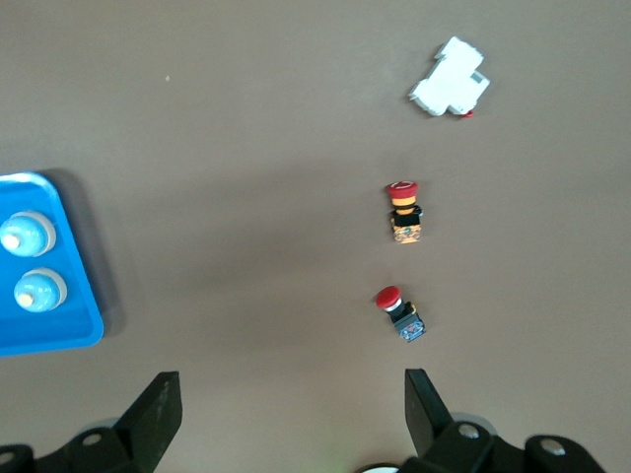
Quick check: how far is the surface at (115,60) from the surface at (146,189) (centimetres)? approx. 16.6 cm
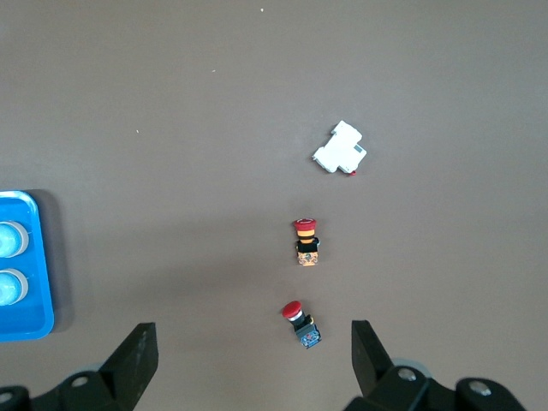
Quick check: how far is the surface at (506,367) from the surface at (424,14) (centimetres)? approx. 65.1 cm
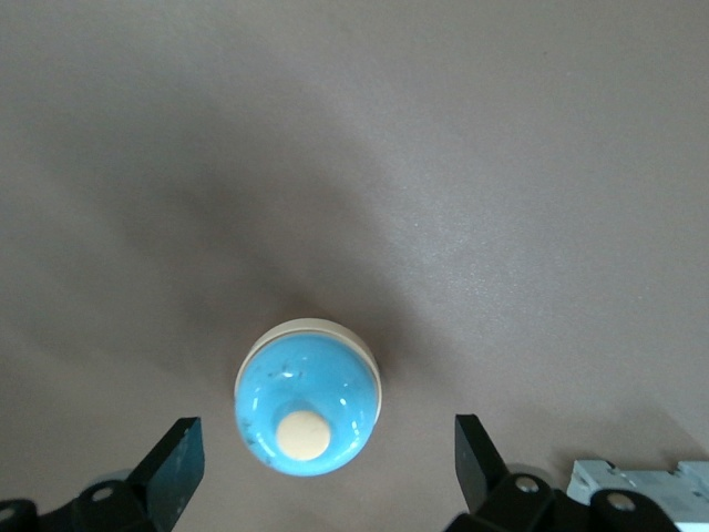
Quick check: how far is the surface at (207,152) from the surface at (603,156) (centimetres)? approx. 16.9 cm
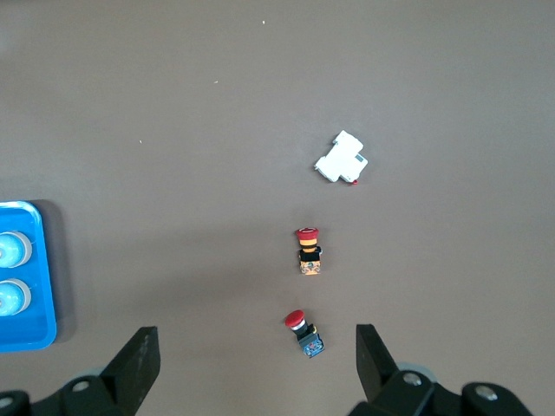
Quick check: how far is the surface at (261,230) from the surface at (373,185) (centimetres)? approx. 21.1 cm
